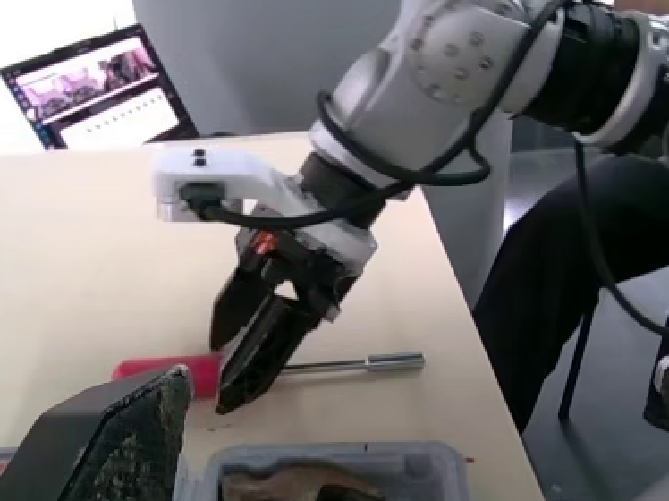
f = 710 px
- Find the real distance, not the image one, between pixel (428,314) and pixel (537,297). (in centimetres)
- 62.5 centimetres
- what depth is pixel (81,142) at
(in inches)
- 40.7 inches
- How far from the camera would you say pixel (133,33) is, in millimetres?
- 1121 millimetres
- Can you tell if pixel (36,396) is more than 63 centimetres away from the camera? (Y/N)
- N
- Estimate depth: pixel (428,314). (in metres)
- 0.433 metres
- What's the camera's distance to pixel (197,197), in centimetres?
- 32.9 centimetres
